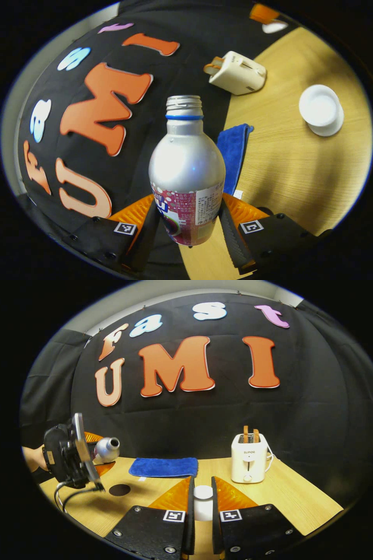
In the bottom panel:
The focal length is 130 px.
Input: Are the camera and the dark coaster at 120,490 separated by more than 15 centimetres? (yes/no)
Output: Yes
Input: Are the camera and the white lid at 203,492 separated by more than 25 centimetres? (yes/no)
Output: No
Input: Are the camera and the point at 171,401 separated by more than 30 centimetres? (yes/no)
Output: Yes
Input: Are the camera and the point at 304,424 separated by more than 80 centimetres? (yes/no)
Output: No
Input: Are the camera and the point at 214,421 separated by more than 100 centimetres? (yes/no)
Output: No
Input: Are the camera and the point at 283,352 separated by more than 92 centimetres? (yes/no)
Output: No
